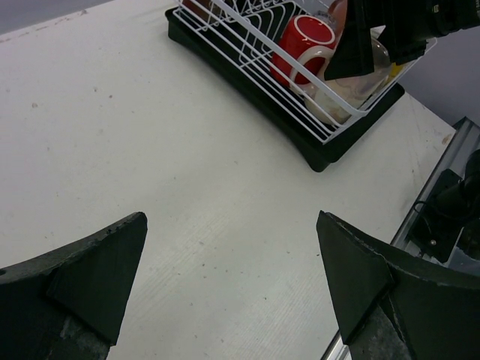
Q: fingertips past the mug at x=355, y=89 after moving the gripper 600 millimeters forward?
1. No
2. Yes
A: 2
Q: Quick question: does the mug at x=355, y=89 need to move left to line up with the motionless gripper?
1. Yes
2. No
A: 1
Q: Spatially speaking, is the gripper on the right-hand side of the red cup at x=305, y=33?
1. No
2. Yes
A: 1
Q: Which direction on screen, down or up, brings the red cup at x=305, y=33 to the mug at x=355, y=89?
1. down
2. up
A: 1
